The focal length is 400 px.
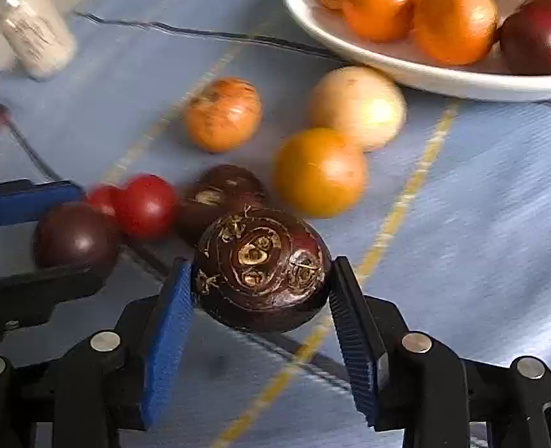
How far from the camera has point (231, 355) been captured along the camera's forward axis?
15.1 centimetres

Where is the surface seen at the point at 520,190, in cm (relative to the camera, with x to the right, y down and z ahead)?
(10.9, -1.1, 15.2)

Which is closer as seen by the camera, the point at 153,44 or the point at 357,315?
the point at 357,315

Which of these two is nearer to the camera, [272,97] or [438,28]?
[438,28]

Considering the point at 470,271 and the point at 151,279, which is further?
the point at 151,279

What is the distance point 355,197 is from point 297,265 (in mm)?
56

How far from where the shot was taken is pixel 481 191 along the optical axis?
0.521 feet

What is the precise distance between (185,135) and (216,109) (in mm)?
48

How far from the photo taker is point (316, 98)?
0.178 m

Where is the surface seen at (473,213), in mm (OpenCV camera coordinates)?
(84, -2, 155)

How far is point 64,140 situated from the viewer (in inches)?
10.70

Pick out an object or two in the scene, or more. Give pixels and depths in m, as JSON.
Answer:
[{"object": "scarred fruit", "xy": [261, 266], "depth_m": 0.114}]

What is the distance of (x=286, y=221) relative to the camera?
123 mm

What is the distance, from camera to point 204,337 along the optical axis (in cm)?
15.8

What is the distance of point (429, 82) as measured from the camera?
0.533 ft

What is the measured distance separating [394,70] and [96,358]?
0.537 ft

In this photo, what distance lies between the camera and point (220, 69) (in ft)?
0.852

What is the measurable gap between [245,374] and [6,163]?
0.285 metres
